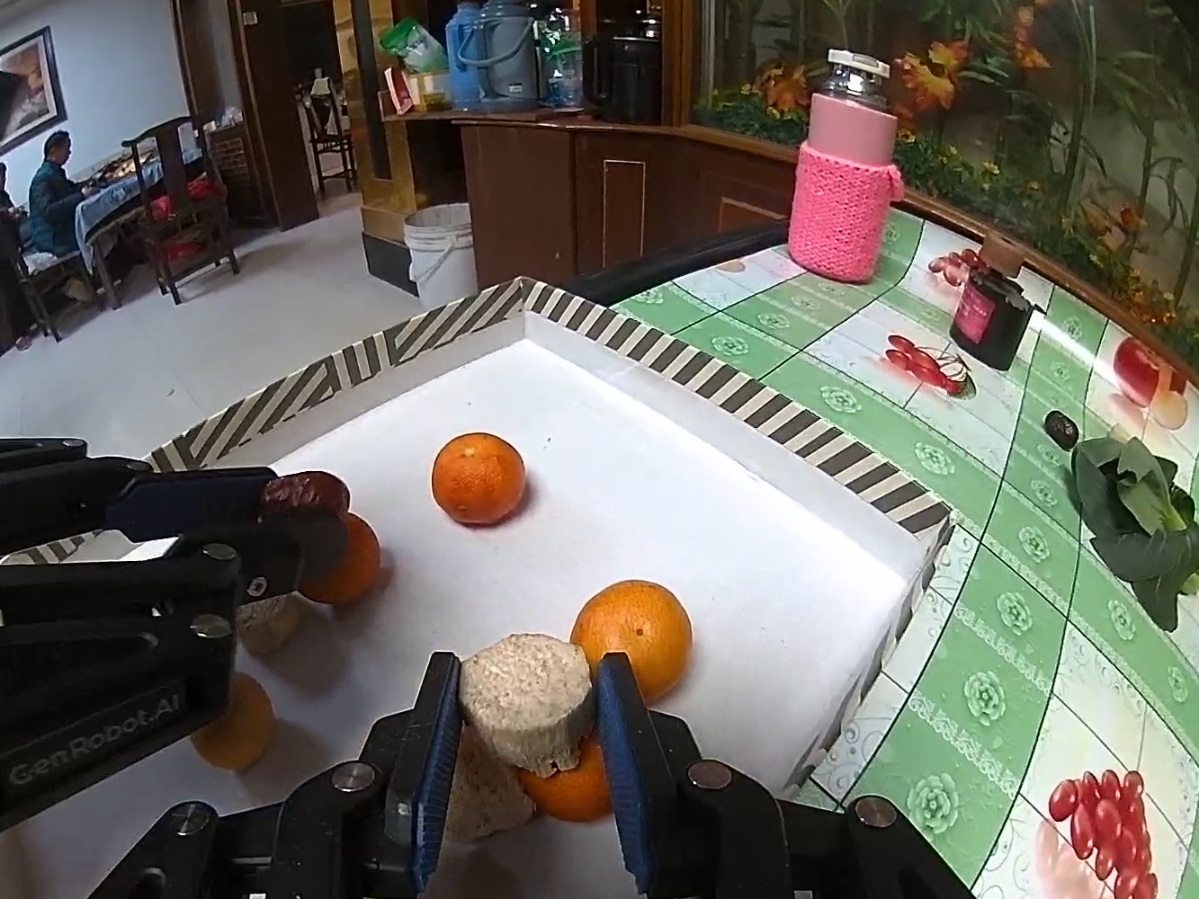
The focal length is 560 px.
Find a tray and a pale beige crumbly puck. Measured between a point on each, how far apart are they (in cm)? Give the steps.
Tray: pixel (673, 470), depth ≈ 21.1 cm
Pale beige crumbly puck: pixel (527, 693), depth ≈ 11.1 cm
Gap across the image ≈ 8.2 cm
Depth gap = 21.1 - 11.1 = 10.0 cm
Straight-line distance = √(gap across the image² + depth gap²) = √(8.2² + 10.0²) = 12.9 cm
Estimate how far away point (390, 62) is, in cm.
127.3
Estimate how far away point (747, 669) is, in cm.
15.4
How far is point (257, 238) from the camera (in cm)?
288.3
